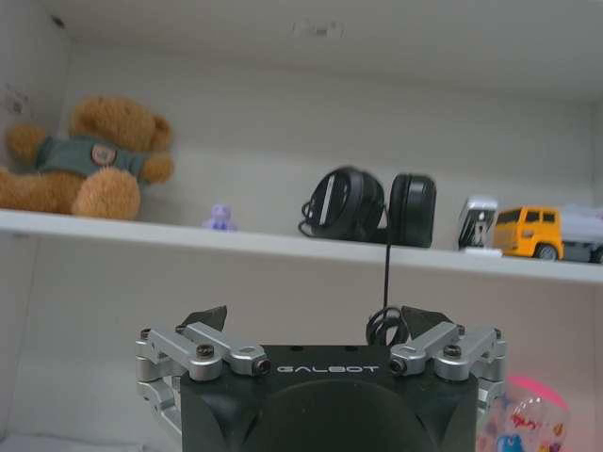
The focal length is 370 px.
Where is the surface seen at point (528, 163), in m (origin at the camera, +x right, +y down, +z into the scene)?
(0.425, -0.121, 0.672)

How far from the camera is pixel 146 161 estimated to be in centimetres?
52.9

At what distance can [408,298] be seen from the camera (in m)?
0.62

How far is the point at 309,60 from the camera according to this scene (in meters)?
0.63

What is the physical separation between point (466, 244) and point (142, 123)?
0.51 m

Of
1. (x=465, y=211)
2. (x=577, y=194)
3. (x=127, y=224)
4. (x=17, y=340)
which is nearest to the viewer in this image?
(x=127, y=224)

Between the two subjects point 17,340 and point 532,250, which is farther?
point 17,340

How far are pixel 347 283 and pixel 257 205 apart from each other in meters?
0.20

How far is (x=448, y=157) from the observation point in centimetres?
66.2

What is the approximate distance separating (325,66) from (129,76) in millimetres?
341

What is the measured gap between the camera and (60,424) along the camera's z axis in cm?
56.8

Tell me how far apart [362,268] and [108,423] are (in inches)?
18.57

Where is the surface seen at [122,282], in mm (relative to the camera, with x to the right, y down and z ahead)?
(-282, 86, 596)

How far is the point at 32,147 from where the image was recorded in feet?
1.67

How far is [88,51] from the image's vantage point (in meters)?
0.64

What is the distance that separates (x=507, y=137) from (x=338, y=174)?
1.380 feet

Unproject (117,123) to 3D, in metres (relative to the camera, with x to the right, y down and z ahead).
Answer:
(-0.256, -0.150, 0.522)

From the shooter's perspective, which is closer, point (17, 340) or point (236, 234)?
point (236, 234)

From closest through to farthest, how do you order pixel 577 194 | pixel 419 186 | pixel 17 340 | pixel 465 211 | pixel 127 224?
pixel 127 224, pixel 419 186, pixel 465 211, pixel 17 340, pixel 577 194

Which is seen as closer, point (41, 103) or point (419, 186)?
point (419, 186)

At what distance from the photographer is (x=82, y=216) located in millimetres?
411

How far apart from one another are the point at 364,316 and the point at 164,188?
0.40 m

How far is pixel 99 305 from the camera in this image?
59.0cm
